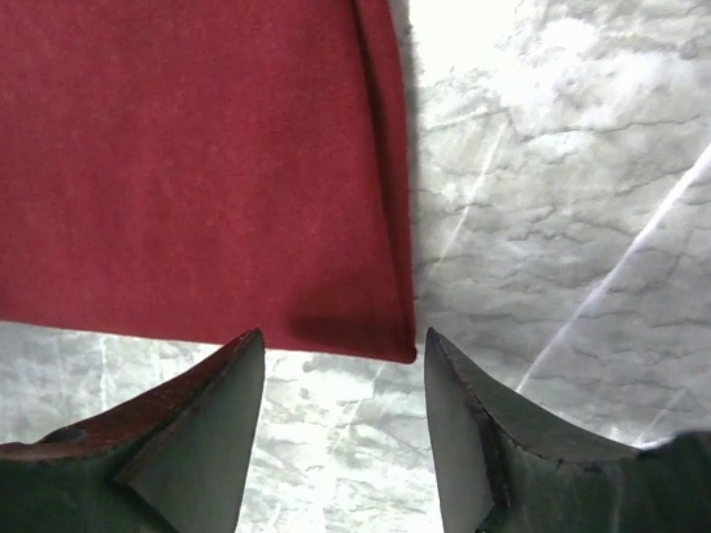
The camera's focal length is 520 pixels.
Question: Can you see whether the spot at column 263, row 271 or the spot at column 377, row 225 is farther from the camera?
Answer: the spot at column 263, row 271

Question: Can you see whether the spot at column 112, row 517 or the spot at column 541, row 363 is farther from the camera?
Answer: the spot at column 541, row 363

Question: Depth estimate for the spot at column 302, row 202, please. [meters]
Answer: approx. 0.15 m

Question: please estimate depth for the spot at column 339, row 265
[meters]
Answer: approx. 0.16 m

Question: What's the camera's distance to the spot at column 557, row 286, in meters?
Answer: approx. 0.14 m

